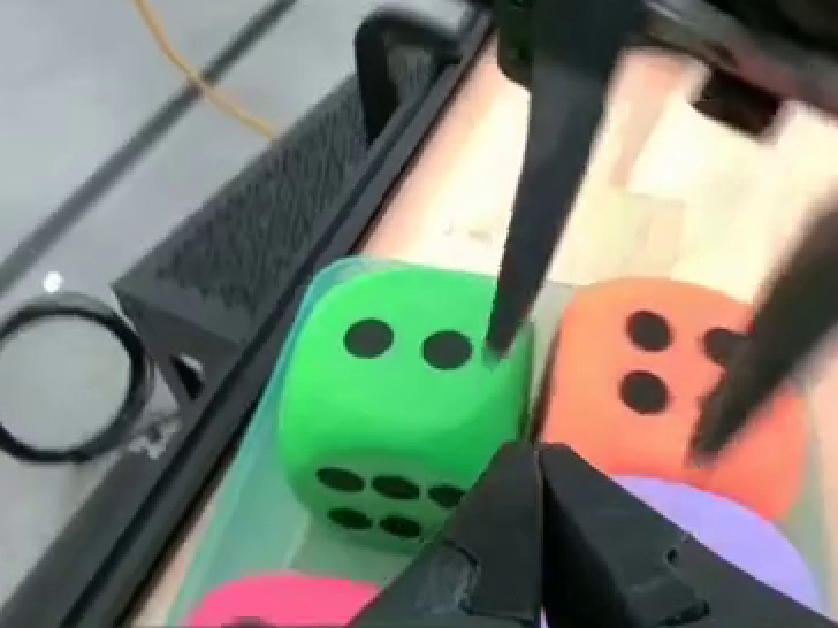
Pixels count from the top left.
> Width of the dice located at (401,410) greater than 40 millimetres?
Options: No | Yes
Yes
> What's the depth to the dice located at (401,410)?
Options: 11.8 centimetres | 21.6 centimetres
21.6 centimetres
